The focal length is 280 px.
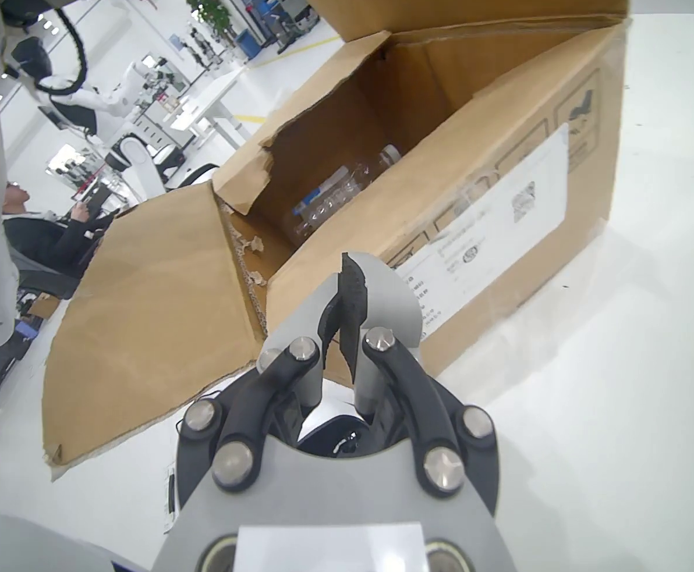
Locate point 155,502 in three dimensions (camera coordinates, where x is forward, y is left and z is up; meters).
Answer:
(1.191, 0.845, -0.958)

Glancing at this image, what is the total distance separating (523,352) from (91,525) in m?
2.192

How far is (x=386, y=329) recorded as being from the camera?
87 millimetres

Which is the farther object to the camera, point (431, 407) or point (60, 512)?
point (60, 512)

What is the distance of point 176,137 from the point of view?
4.241 metres

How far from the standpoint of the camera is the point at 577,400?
182mm

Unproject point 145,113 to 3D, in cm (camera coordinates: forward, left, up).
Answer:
(392.3, 304.1, 259.8)

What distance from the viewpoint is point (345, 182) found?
13.72 inches

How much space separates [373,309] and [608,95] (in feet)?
0.614

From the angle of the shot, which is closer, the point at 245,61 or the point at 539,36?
the point at 539,36

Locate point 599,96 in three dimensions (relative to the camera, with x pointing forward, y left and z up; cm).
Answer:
(13.7, -14.0, 10.5)

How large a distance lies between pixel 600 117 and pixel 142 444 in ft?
6.550

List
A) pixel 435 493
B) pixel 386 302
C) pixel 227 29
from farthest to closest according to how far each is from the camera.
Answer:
pixel 227 29 → pixel 386 302 → pixel 435 493

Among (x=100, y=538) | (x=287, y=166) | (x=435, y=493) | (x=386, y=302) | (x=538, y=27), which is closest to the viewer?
(x=435, y=493)

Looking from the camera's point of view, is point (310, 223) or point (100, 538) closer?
point (310, 223)

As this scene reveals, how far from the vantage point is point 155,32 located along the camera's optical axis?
5322mm

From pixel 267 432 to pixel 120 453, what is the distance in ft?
6.845

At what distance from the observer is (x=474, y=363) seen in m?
0.227

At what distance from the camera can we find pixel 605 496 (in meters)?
0.153

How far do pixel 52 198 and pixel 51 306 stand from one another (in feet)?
9.014

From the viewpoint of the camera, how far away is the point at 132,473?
136.2 cm

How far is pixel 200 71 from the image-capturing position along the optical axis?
5.583m

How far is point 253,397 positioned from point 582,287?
248 millimetres
